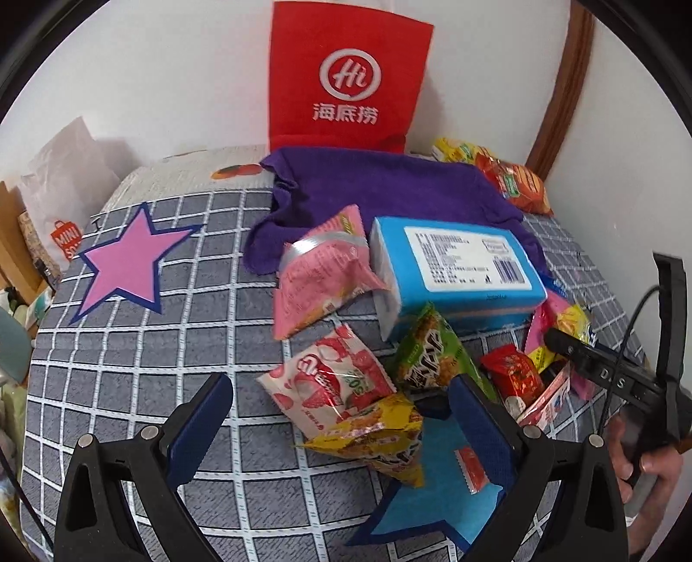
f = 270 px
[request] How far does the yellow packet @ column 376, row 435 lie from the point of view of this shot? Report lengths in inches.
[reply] ~4.2 in
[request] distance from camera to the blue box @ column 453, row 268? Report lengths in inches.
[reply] ~7.3 in
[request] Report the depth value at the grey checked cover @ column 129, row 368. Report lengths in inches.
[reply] ~6.2 in
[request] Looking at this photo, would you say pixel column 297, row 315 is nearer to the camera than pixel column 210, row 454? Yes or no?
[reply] no
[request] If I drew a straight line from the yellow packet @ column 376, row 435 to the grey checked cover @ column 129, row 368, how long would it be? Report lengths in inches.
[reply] ~7.6 in
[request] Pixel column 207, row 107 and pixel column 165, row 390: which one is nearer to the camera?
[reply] pixel column 165, row 390
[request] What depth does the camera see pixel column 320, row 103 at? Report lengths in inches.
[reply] ~11.9 in
